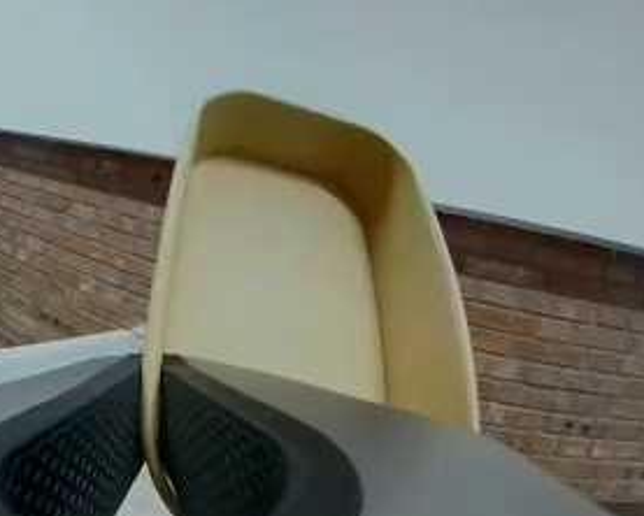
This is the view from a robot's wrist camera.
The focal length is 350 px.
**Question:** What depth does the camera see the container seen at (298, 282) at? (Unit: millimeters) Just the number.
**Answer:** 171

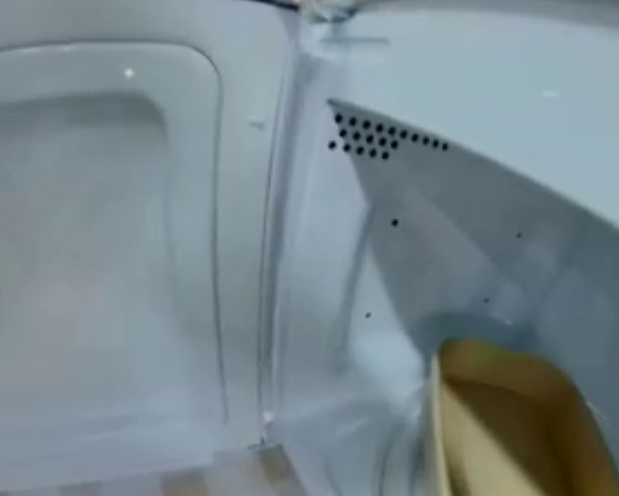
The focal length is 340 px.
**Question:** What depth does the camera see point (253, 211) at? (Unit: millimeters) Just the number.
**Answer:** 147

